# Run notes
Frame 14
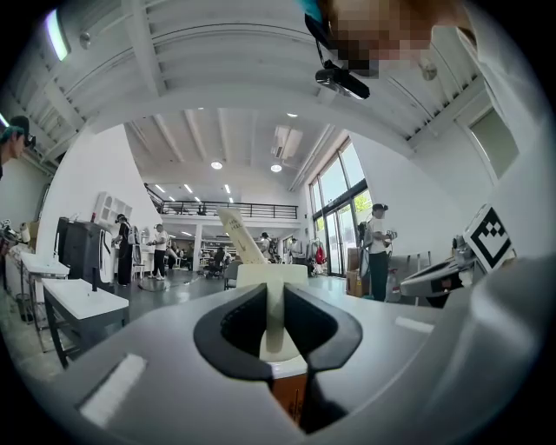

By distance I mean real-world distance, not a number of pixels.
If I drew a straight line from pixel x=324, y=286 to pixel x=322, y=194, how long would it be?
387 centimeters
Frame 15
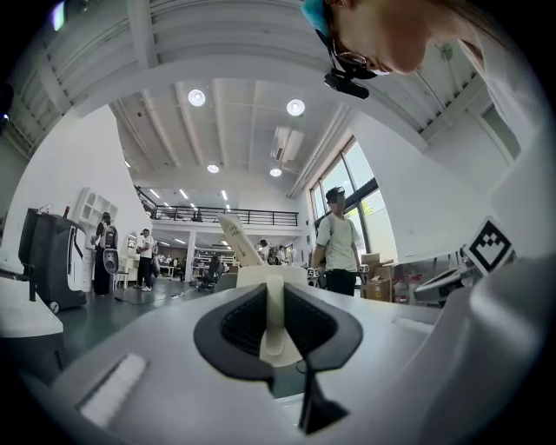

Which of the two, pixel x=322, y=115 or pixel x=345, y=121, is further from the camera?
Pixel x=322, y=115
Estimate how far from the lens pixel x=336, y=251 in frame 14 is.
449 centimeters
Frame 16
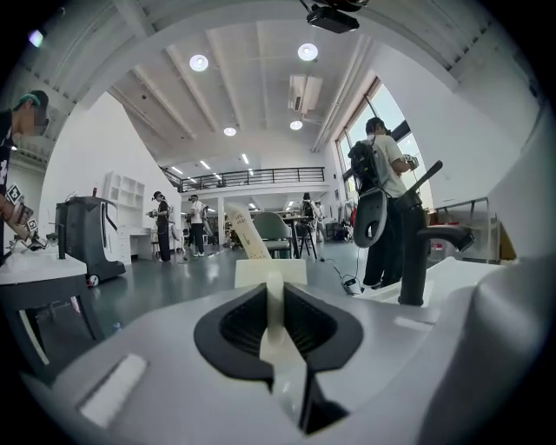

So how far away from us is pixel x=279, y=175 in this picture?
657 centimeters
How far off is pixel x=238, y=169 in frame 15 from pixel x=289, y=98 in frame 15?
465 centimeters
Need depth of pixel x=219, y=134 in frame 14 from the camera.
548 centimeters
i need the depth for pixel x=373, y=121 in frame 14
133 centimeters
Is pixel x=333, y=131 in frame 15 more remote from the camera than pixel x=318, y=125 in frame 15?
No
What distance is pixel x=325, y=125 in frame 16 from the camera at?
467 centimeters
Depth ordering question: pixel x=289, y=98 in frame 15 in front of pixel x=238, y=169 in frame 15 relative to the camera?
Yes
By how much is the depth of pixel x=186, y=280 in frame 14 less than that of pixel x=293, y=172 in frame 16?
308 centimeters
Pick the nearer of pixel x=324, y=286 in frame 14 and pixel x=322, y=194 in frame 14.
Pixel x=324, y=286 in frame 14
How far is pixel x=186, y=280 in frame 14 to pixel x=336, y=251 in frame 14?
519 centimeters
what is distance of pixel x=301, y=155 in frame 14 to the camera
635 centimeters
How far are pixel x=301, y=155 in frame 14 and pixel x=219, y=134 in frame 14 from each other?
420 centimeters
